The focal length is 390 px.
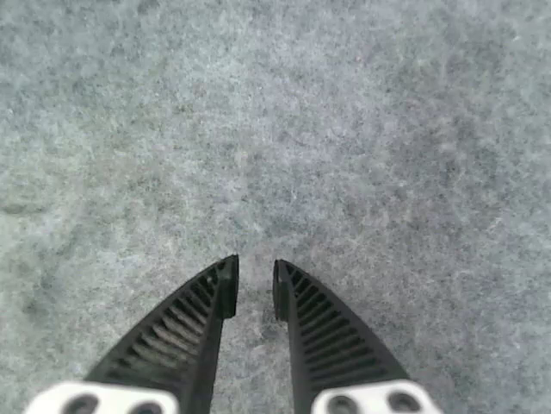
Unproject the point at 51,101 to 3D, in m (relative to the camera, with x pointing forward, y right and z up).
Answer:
(0.160, -0.095, 0.044)

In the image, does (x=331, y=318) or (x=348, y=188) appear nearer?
(x=331, y=318)

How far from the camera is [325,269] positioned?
153mm

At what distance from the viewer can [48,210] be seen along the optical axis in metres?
0.153

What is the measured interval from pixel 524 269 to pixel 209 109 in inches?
5.55

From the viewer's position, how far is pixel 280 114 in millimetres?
161

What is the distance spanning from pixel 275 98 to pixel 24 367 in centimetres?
13.9

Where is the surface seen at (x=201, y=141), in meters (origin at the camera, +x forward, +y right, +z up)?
(0.159, -0.033, 0.027)

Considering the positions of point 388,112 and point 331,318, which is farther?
point 388,112

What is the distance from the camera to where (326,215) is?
0.156m

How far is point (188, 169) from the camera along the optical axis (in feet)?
0.516

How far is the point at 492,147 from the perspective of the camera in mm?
160

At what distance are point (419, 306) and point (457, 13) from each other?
0.123 meters

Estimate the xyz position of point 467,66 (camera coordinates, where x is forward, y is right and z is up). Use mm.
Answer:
(163, 77, 59)

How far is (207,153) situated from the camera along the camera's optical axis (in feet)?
0.519

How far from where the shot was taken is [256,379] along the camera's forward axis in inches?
5.85

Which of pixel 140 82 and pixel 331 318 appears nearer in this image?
pixel 331 318

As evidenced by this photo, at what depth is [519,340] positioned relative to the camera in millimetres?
150

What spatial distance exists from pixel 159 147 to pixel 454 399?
151 mm

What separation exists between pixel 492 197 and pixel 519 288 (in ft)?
0.121

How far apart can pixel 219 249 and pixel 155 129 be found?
0.056 meters
